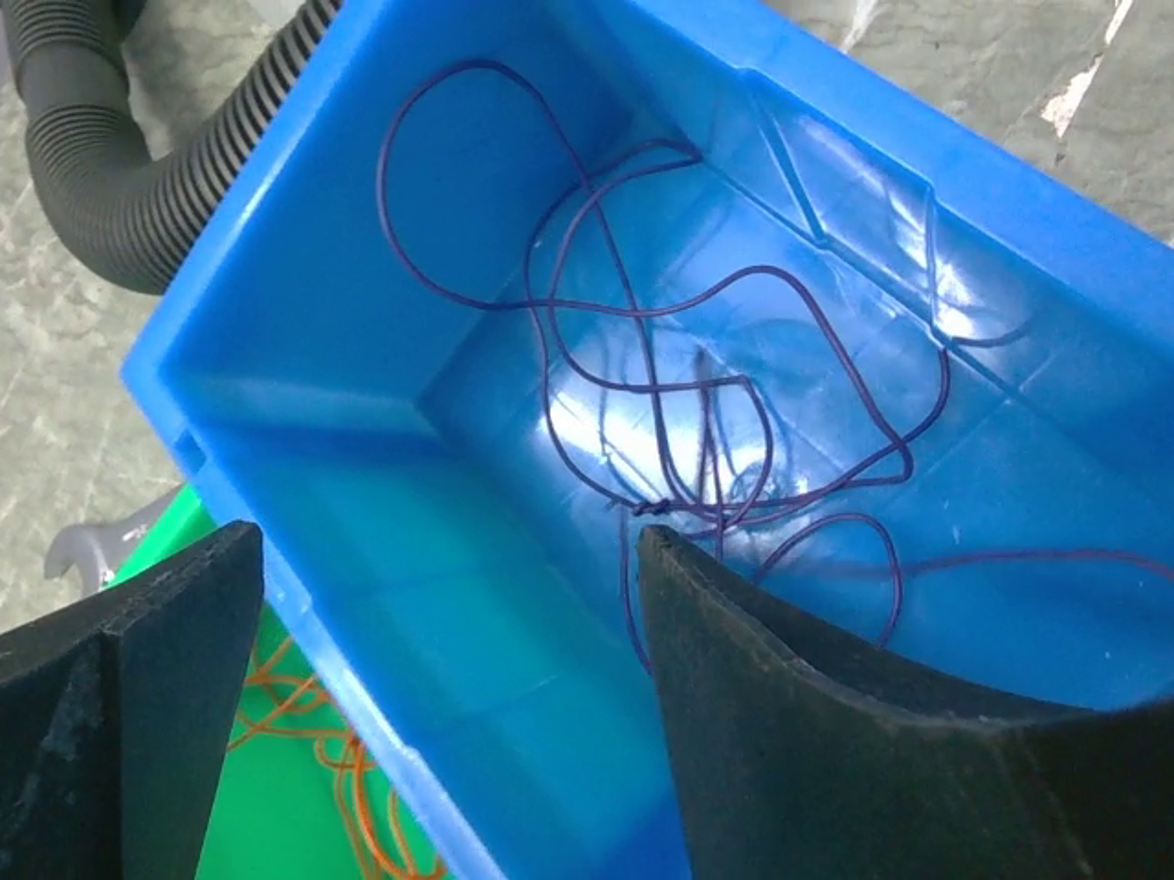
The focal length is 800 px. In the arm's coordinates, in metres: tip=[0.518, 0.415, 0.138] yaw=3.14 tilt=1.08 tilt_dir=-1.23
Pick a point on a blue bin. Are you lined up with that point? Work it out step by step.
Blue bin: pixel (334, 393)
Where the gripper would land if lowered vertically: (656, 530)
Offset right in the picture ~ -0.085 m
Offset up in the picture ~ 0.043 m
Picture right, in the arm's axes = (cos(yaw), sin(yaw)) = (cos(3.14), sin(3.14)) = (-1.000, 0.002)
Picture up, in the arm's axes = (-sin(yaw), cos(yaw)) = (-0.002, -1.000)
Move = offset right * picture right + offset up * picture up = -0.085 * (-1.000, 0.002) + 0.043 * (-0.002, -1.000) = (0.085, -0.043) m
New position = tip + move = (0.518, 0.415) + (0.085, -0.043) = (0.603, 0.372) m
Length of the move = sqrt(0.085**2 + (-0.043)**2) = 0.095 m
Lined up (within 0.02 m)? 0.095 >= 0.02, so no
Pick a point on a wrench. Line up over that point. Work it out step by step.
Wrench: pixel (92, 545)
Where the gripper would land if lowered vertically: (656, 530)
Offset right in the picture ~ -0.276 m
Offset up in the picture ~ -0.008 m
Picture right, in the arm's axes = (cos(yaw), sin(yaw)) = (cos(3.14), sin(3.14)) = (-1.000, 0.002)
Picture up, in the arm's axes = (-sin(yaw), cos(yaw)) = (-0.002, -1.000)
Move = offset right * picture right + offset up * picture up = -0.276 * (-1.000, 0.002) + (-0.008) * (-0.002, -1.000) = (0.276, 0.007) m
New position = tip + move = (0.518, 0.415) + (0.276, 0.007) = (0.794, 0.422) m
Length of the move = sqrt(0.276**2 + 0.007**2) = 0.276 m
Lined up to begin with (within 0.02 m)? 0.276 >= 0.02, so no
